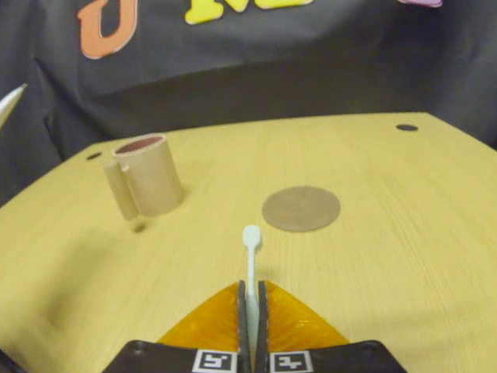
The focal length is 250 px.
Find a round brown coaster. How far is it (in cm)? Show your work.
Location: (302, 209)
Endpoints: (262, 209), (339, 209)
Span in the image = 339 - 262 = 77 px
Real span ≈ 9.4 cm
Distance = focal length × real span / span in the image = 250 × 9.4 / 77 = 30.5 cm
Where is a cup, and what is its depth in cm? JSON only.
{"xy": [141, 174], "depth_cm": 28.7}
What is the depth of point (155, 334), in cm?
15.1
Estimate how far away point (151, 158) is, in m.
0.29
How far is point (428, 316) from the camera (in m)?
0.13
